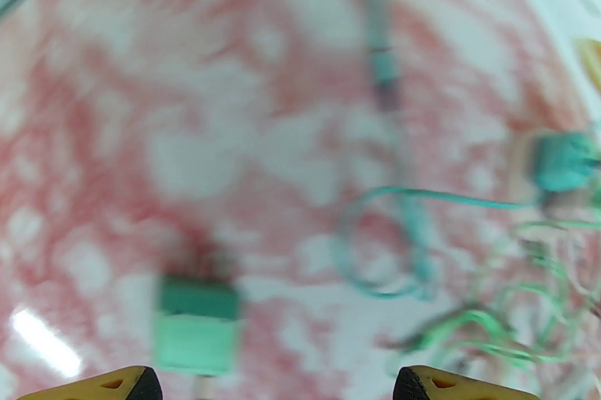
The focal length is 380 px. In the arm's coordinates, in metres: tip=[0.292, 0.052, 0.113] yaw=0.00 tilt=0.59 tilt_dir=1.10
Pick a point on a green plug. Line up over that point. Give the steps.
Green plug: pixel (198, 327)
Spot straight below the gripper: (204, 308)
Gap right in the image ≈ -0.003 m
Gap up in the image ≈ -0.009 m
Image right, in the arm's axes = (cos(yaw), sin(yaw)) = (cos(0.00), sin(0.00)) = (1.000, 0.000)
Image up, in the arm's axes = (-sin(yaw), cos(yaw)) = (0.000, 1.000)
Move = gap right × image right + gap up × image up = -0.003 × (1.000, 0.000) + (-0.009) × (0.000, 1.000) = (-0.003, -0.009) m
Goal = tip + move = (0.292, 0.052) + (-0.003, -0.009) = (0.289, 0.043) m
Length of the move = √((-0.003)² + (-0.009)²) = 0.009 m
Lined up before the move (within 0.02 m)? 0.009 < 0.02, so yes
